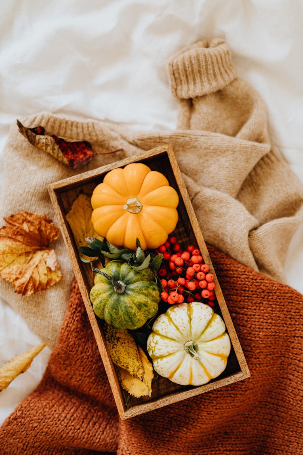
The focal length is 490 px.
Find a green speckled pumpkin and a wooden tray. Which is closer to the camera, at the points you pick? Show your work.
Green speckled pumpkin: pixel (125, 295), depth ≈ 50.1 cm
Wooden tray: pixel (86, 281), depth ≈ 56.4 cm
Compare the depths: 50.1 < 56.4
Closer to the camera: green speckled pumpkin
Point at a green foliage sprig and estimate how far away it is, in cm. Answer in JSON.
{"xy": [120, 254], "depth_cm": 52.5}
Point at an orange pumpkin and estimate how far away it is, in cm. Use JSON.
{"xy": [135, 207], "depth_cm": 50.9}
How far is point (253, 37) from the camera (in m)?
0.62
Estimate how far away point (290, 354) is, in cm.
58.3
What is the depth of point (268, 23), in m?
0.61
